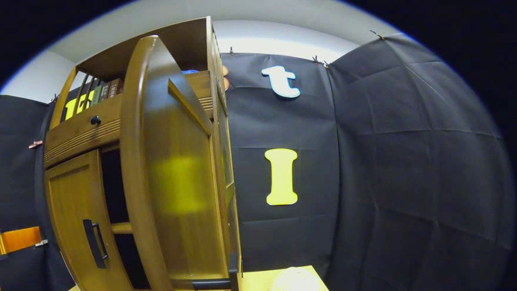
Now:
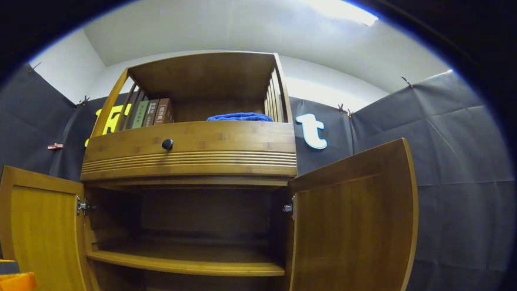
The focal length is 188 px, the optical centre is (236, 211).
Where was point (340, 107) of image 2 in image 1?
[314, 59]
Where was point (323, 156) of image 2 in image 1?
[295, 104]
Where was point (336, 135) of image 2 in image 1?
[311, 84]
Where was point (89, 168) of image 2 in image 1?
[48, 156]
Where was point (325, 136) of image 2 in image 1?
[297, 86]
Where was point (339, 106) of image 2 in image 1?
[314, 58]
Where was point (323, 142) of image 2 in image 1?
[295, 91]
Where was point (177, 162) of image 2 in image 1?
[105, 132]
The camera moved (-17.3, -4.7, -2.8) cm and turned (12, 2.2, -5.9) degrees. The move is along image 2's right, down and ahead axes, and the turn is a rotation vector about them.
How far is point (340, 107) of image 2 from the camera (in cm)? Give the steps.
Match in image 1: (314, 59)
Lens distortion: too large to triangulate
Depth ≈ 107.5 cm
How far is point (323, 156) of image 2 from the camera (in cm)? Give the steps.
Match in image 1: (295, 104)
Lens distortion: too large to triangulate
Depth ≈ 102.6 cm
